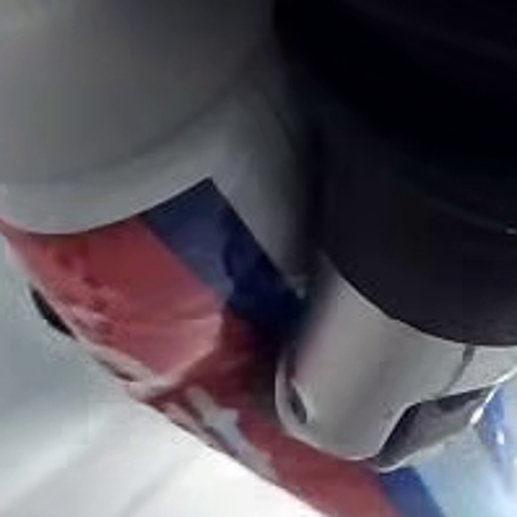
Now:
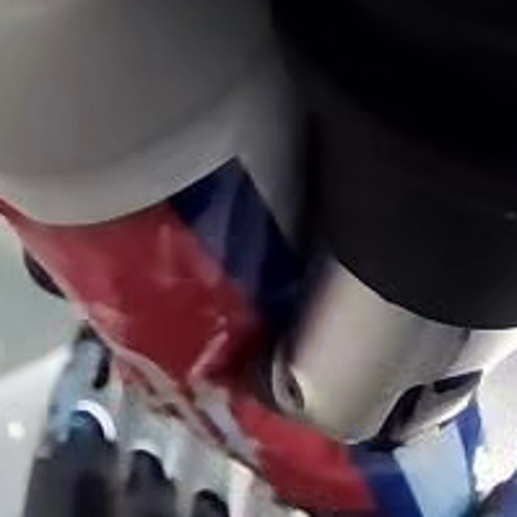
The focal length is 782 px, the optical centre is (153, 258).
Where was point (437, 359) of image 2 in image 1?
on the gripper
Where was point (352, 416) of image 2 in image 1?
on the gripper
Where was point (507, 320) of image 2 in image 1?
on the gripper
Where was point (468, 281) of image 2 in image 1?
on the gripper
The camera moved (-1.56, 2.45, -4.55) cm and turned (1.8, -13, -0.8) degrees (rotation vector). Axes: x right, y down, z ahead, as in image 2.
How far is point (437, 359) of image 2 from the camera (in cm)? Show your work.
Match in image 1: it moves with the camera, so can't triangulate
Depth ~ 8.5 cm
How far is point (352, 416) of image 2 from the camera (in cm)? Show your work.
Match in image 1: it moves with the camera, so can't triangulate
Depth ~ 9.7 cm
